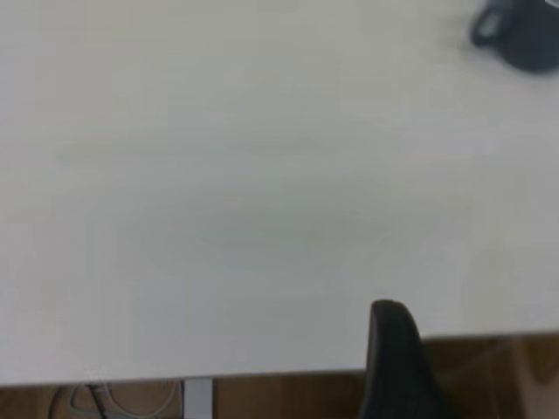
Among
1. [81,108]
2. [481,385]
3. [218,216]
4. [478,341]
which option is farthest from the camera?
[481,385]

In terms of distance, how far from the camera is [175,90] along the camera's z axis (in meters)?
0.573

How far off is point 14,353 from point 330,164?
0.330 meters

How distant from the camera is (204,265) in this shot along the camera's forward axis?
1.602 ft

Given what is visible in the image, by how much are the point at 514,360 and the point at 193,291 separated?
91.4 cm

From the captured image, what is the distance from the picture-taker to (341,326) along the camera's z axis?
1.516 ft

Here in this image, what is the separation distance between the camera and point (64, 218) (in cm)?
51.3

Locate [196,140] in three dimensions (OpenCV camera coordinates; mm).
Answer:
(-91, -76, 545)

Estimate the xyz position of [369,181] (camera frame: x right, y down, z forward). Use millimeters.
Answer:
(81, -34, 519)

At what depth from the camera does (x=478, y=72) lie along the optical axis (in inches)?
22.43

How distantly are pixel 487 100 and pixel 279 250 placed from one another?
0.878 feet

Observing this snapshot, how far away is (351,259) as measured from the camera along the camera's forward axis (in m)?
0.486

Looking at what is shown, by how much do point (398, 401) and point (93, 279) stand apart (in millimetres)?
443

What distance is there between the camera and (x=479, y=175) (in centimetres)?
51.8

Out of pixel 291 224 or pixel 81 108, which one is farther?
pixel 81 108

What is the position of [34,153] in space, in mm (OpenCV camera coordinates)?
(-253, -63, 545)

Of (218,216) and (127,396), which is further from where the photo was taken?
(127,396)

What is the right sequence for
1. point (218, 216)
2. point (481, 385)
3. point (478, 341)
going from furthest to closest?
point (481, 385), point (218, 216), point (478, 341)

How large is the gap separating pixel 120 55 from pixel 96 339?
31.3 centimetres

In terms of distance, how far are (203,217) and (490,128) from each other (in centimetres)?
29.9

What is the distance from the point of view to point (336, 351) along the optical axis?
0.454m

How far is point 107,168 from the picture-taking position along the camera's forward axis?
53.5cm

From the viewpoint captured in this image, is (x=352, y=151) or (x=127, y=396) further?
(x=127, y=396)
